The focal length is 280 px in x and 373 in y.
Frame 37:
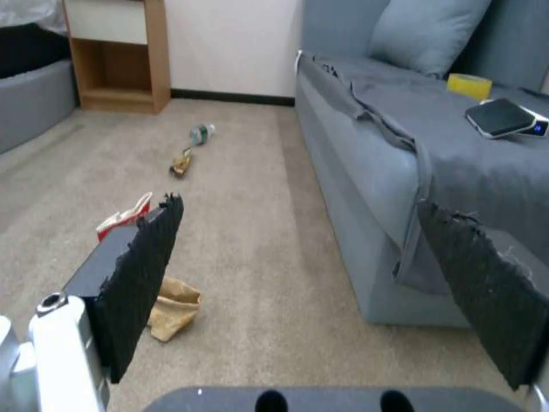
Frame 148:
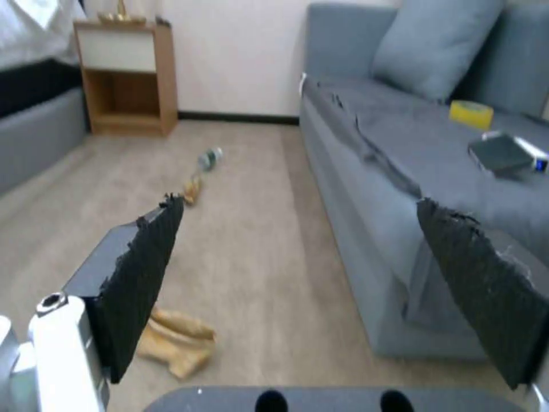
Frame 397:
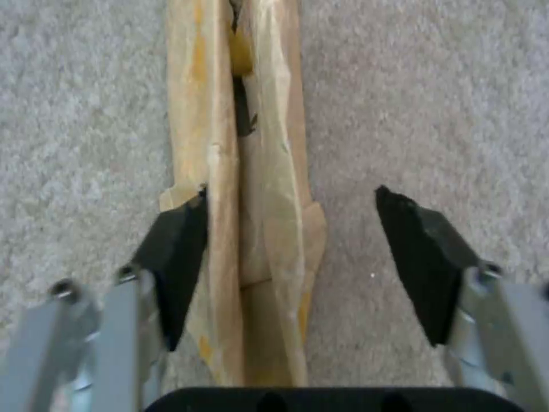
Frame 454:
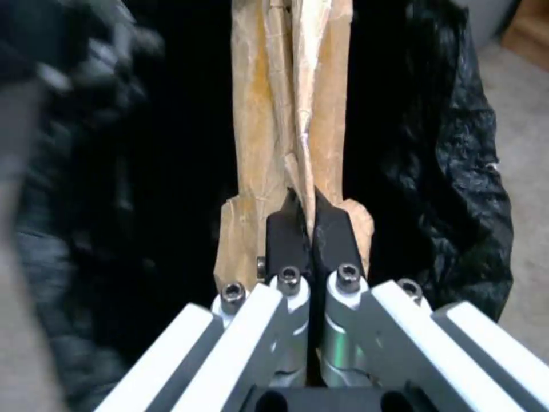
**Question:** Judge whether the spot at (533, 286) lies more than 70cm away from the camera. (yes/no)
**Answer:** no

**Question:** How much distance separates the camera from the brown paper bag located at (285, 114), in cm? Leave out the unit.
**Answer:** 13.0

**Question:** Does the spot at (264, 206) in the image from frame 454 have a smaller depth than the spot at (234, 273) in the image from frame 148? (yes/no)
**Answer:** yes

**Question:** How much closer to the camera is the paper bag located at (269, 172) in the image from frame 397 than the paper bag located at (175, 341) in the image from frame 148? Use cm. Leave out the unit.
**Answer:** 48.1

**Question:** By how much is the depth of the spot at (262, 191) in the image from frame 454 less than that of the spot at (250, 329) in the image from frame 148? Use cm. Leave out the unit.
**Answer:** 52.0

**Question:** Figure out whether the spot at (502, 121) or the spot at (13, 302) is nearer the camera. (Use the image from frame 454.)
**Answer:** spot at (13, 302)

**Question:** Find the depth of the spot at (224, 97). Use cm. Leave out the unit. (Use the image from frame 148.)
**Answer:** 185.2

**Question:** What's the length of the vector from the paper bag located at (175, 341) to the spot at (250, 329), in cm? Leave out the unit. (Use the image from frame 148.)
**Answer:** 17.3

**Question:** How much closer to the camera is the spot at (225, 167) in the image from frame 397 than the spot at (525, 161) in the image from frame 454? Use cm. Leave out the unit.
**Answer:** 54.7

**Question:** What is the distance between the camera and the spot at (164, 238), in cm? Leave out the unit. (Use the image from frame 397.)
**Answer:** 8.8

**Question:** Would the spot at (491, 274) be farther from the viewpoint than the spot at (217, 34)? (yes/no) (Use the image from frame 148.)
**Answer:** no

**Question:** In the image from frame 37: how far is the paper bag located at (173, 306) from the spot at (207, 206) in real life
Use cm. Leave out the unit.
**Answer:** 39.0

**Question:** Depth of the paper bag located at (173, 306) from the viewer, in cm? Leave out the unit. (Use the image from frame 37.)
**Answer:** 55.4

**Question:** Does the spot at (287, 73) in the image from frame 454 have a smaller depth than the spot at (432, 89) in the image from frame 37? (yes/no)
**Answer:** yes

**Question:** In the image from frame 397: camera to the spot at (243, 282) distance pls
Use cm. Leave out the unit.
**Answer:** 11.5

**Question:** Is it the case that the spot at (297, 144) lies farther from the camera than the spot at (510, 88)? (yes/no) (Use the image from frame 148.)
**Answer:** yes

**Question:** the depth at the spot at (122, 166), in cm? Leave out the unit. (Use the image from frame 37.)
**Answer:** 104.8

